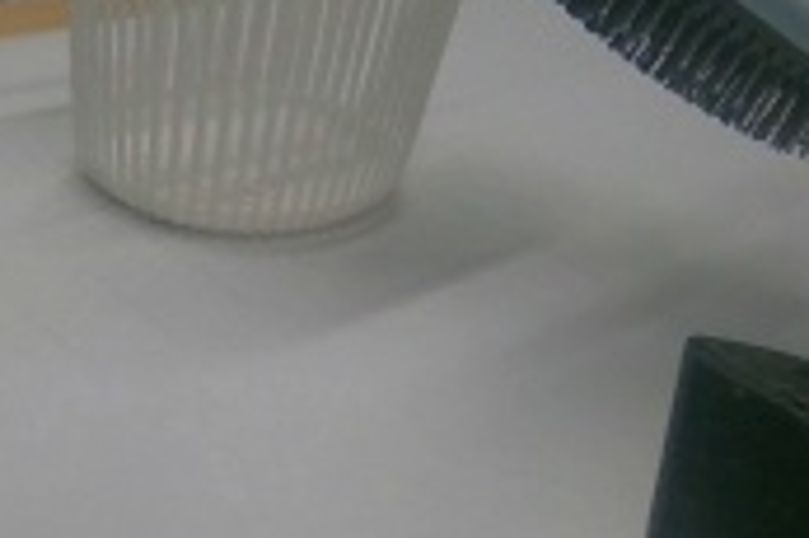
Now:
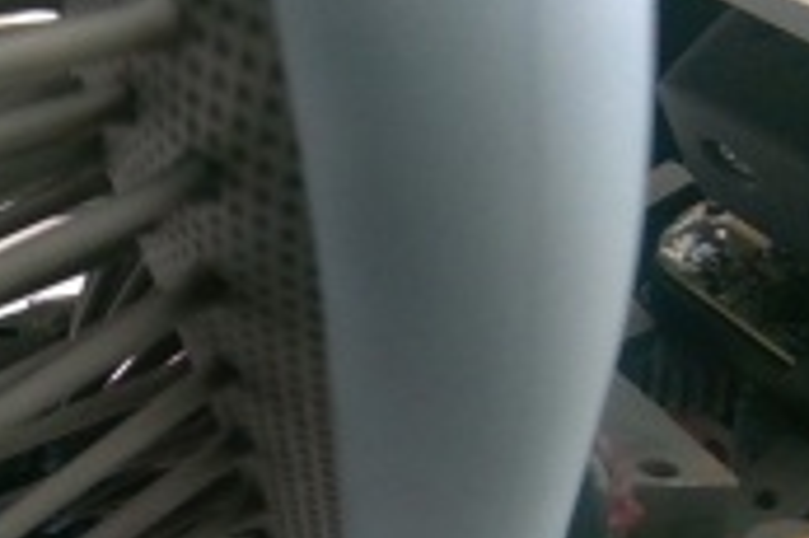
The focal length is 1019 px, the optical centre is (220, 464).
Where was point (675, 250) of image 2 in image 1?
out of view
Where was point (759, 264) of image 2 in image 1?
out of view
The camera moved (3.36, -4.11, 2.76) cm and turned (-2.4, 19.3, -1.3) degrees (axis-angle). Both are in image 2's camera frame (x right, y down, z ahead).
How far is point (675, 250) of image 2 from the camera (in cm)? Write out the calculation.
Match in image 1: out of view, so can't triangulate
Depth ~ 15.4 cm
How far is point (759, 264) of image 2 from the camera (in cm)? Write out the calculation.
Match in image 1: out of view, so can't triangulate
Depth ~ 14.8 cm
